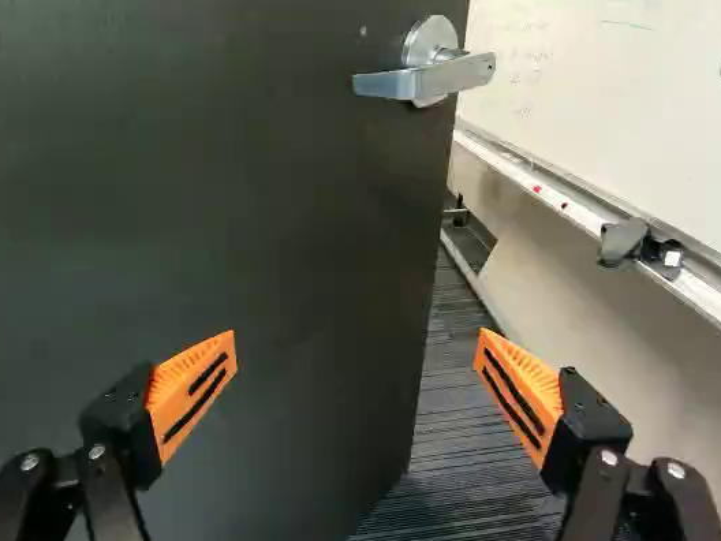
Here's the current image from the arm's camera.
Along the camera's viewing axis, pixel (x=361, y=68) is 299 mm out.
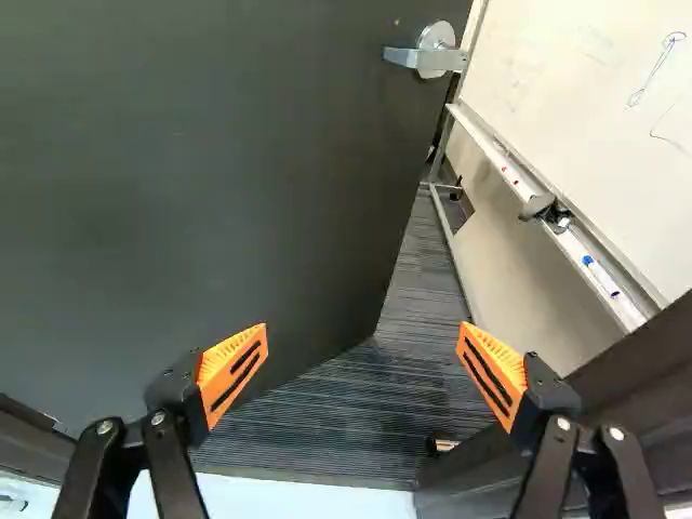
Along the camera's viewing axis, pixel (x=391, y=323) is 1233 mm out.
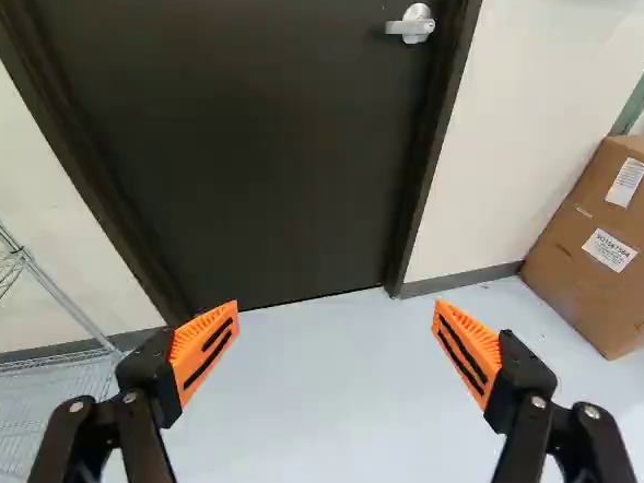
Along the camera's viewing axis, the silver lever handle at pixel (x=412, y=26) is 588 mm out.
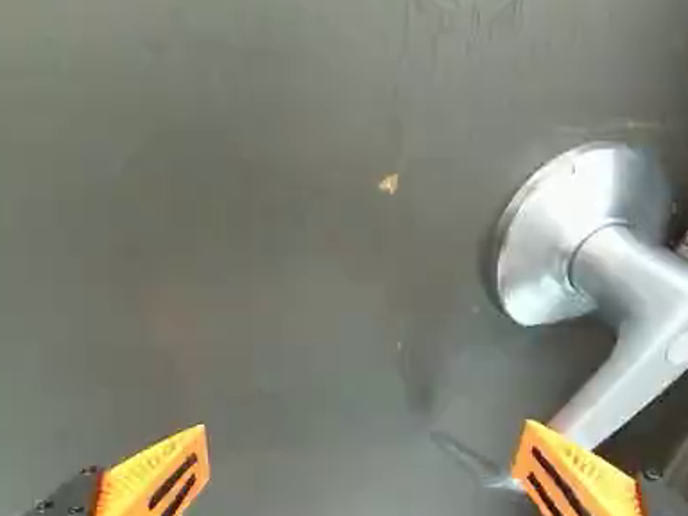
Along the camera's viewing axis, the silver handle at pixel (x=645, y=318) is 145 mm out.
